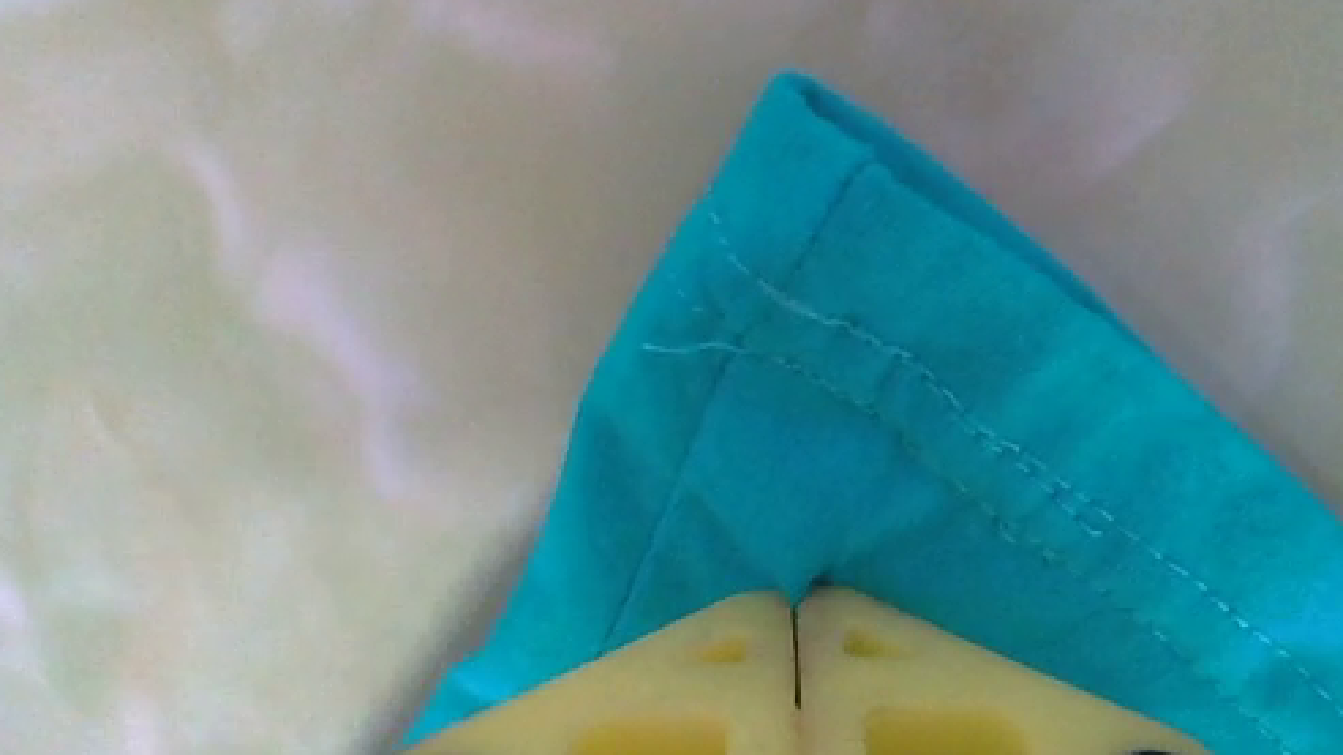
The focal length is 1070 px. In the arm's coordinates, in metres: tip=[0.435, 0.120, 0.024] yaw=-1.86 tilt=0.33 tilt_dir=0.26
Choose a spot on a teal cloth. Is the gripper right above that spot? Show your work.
Teal cloth: pixel (856, 388)
Where the gripper would land: (813, 588)
Error right in the picture: about 0.005 m
Error up in the picture: about 0.021 m
Picture right, in the arm's axes = (cos(yaw), sin(yaw)) = (cos(-1.86), sin(-1.86)) = (-0.285, -0.958)
Picture up, in the arm's axes = (-sin(yaw), cos(yaw)) = (0.958, -0.285)
Move = error right * picture right + error up * picture up = 0.005 * (-0.285, -0.958) + 0.021 * (0.958, -0.285) = (0.019, -0.011) m
New position = tip + move = (0.435, 0.120) + (0.019, -0.011) = (0.454, 0.109) m
Length of the move = sqrt(0.019^2 + (-0.011)^2) = 0.022 m
Lined up (within 0.02 m)? 0.022 >= 0.02, so no
